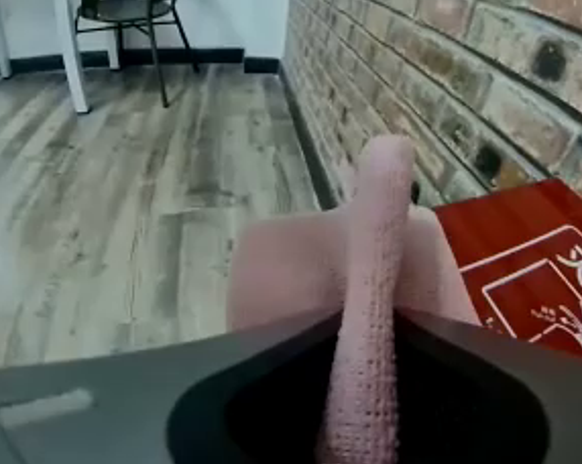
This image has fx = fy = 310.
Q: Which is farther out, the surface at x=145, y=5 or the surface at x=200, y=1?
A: It would be the surface at x=200, y=1.
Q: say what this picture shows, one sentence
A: A wrist or gripper camera view of a pink textured object in front of a room with a plank-patterned floor, a brick wall and some furniture.
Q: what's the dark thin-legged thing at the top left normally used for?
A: Sitting on
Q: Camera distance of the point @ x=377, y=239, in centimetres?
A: Maybe 10.4 centimeters.
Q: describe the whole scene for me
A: A pink, textured strip sticks up in the middle of the view, with a smooth pinkish shape behind it and a grey and black gripper body at the bottom. A red item with white line markings is on the right, next to a brick wall. Wood-look flooring runs back to a chair and white table legs at the top left.
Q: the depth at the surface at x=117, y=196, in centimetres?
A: Roughly 92.1 centimeters from the viewpoint.
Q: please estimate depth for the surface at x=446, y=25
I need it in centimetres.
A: The depth is 27.2 centimeters.
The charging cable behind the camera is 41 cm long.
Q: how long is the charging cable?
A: The charging cable is 41 cm long.
